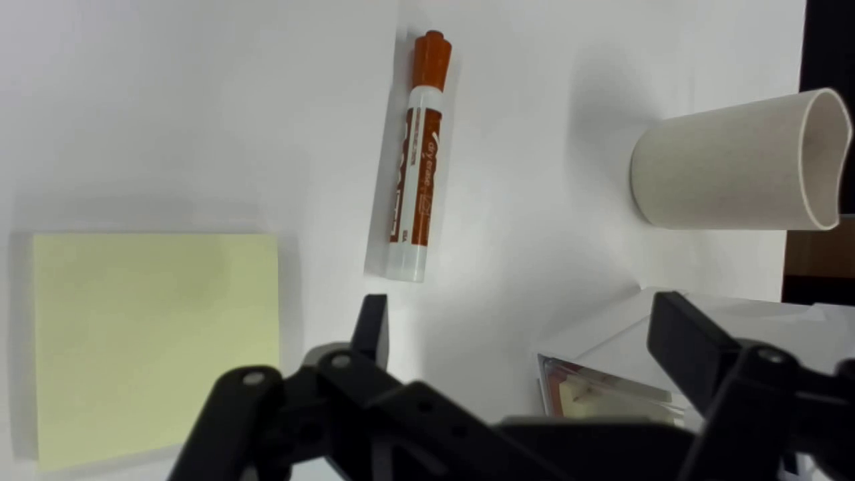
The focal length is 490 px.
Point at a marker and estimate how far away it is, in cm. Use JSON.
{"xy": [431, 55], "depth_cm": 22.8}
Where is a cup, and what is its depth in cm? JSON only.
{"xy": [737, 169], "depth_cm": 27.9}
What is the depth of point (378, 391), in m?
0.101
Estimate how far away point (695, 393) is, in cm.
13.5
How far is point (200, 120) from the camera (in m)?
0.186
